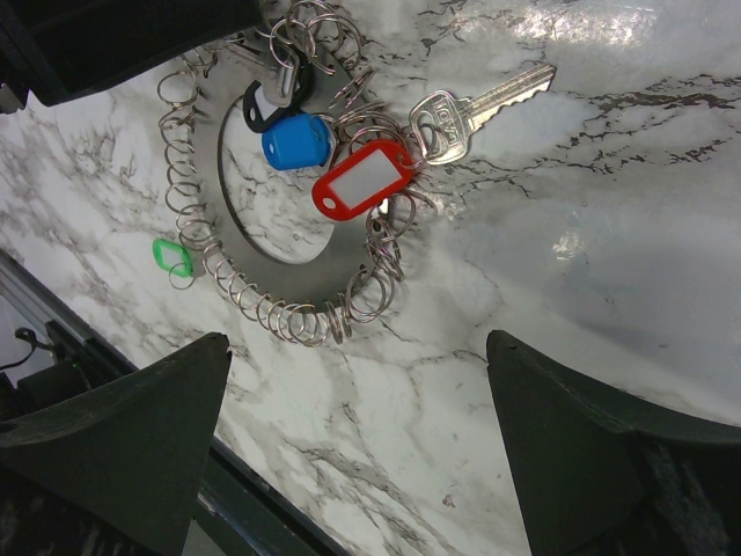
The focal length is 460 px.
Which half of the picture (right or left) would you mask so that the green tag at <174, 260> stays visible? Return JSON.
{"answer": "right"}
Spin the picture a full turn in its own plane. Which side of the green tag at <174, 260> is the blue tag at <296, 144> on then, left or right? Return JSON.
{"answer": "right"}
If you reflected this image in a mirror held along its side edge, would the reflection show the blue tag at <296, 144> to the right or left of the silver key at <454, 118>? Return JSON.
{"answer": "right"}
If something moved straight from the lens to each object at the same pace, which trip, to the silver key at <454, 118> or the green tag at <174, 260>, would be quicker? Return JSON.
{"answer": "the silver key"}
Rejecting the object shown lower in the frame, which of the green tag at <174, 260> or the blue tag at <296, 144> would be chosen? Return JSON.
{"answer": "the blue tag"}
